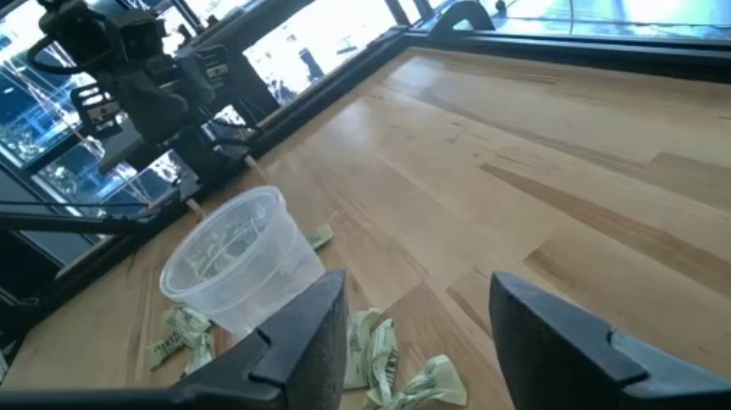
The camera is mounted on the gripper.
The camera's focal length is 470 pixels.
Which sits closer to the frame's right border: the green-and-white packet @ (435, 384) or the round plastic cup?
The green-and-white packet
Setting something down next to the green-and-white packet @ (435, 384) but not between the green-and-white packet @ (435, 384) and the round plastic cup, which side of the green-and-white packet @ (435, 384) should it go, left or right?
Right
